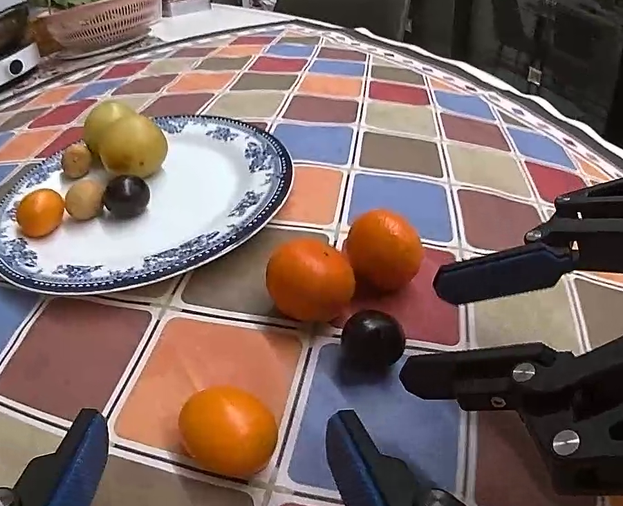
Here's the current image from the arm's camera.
Find the distance between the surface at (303, 280) and the camera. Answer in inches. Roughly is fine. 7 inches
Please report the distance between the lens and the surface at (171, 231). Answer in inches. Roughly is fine. 10 inches
How far off is the surface at (283, 251) from whoever took this picture? Answer in inches. Roughly is fine. 7 inches
hey which is further back, the surface at (536, 88) or the surface at (228, 3) the surface at (228, 3)
